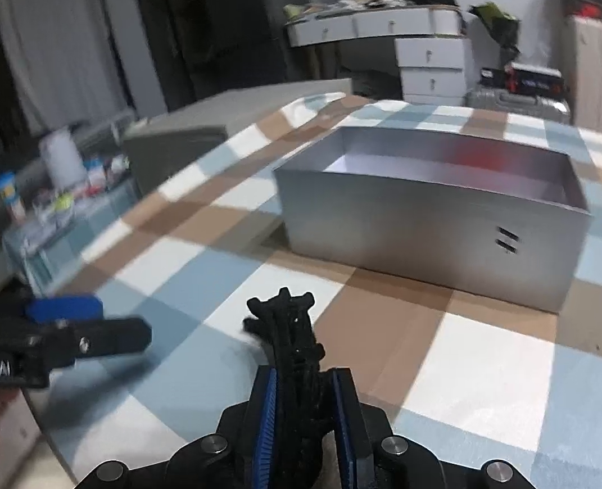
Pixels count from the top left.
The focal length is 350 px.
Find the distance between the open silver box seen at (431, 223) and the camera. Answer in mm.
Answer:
171 mm
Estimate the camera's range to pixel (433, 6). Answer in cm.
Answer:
128.2 cm
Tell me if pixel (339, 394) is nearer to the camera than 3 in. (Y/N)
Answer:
N
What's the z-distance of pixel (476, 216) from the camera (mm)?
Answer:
154 mm
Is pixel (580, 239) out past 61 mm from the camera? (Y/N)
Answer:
Y
